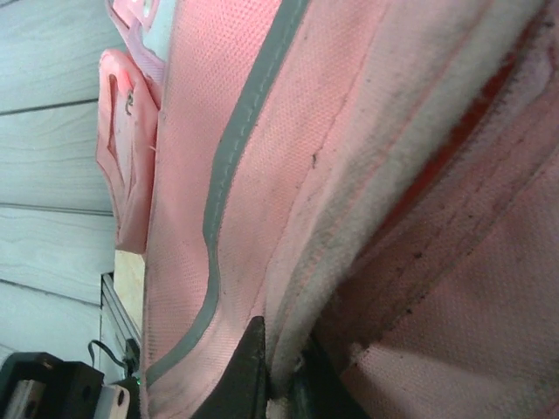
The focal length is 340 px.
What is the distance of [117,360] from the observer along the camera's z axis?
62.7cm

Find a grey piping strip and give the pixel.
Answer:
(229, 167)

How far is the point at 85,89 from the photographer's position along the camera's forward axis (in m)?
0.592

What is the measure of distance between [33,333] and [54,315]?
0.045 m

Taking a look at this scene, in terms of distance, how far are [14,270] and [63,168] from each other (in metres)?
0.205

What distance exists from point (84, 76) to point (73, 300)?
43.8 cm

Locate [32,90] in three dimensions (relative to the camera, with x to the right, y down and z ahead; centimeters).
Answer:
(-40.6, -19.5, 55.3)

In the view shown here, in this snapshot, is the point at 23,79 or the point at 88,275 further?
the point at 88,275

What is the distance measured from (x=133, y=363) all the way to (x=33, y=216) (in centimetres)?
32.1

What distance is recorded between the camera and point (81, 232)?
65.9cm

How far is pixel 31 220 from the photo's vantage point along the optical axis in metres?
0.605

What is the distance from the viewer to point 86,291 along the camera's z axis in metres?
0.698

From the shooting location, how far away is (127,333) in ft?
1.923

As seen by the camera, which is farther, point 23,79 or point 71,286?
point 71,286

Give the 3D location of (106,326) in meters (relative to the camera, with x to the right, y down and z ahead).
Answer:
(-0.363, 0.244, 0.704)

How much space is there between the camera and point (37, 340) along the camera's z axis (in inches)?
26.30

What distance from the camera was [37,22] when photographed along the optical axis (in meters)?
0.534
